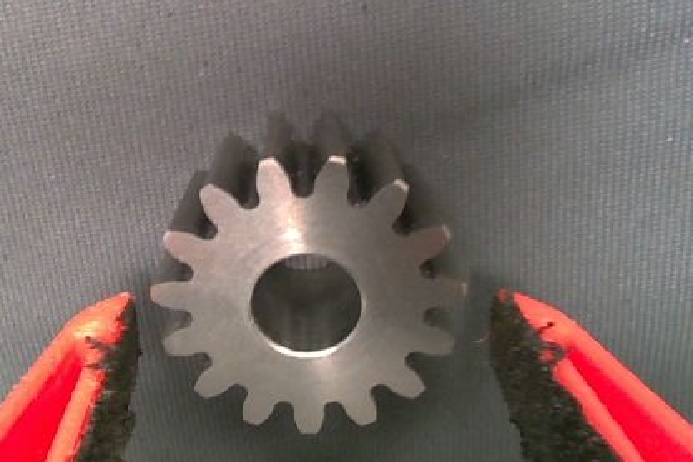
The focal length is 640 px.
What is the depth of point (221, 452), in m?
0.125
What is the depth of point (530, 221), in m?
0.107
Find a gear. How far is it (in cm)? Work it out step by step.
Position in the image: (308, 294)
Endpoints: (216, 159), (372, 386)
Span in the image = sqrt((372 - 216)^2 + (386 - 159)^2) = 275 px
Actual span ≈ 4.0 cm
Distance from the camera = focal length * actual span / span in the image = 640 * 4.0 / 275 = 9.3 cm
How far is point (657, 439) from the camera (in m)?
0.065
